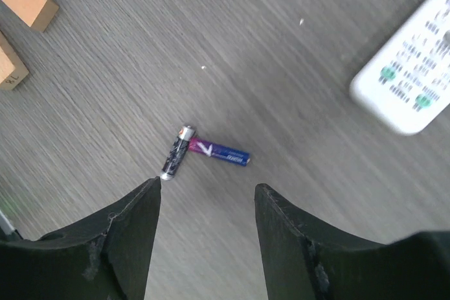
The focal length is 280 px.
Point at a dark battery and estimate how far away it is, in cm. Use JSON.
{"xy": [180, 145], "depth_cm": 20.2}
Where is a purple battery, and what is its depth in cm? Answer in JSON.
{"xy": [203, 147], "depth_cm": 19.8}
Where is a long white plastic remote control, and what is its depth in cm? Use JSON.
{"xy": [427, 65], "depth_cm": 15.7}
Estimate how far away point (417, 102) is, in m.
0.159
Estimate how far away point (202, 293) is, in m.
0.218
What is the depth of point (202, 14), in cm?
19.9
